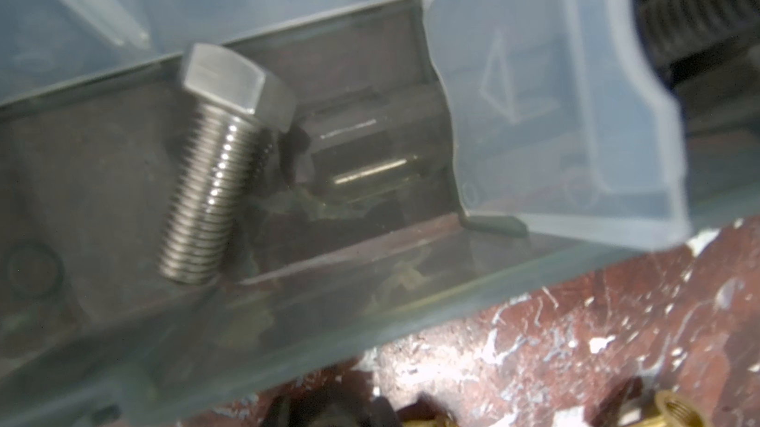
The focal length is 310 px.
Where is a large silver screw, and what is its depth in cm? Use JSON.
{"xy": [245, 101], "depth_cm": 6.4}
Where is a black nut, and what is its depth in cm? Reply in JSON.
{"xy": [329, 416], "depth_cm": 8.8}
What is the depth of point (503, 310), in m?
0.103
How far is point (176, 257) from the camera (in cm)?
7.4
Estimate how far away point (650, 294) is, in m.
0.109
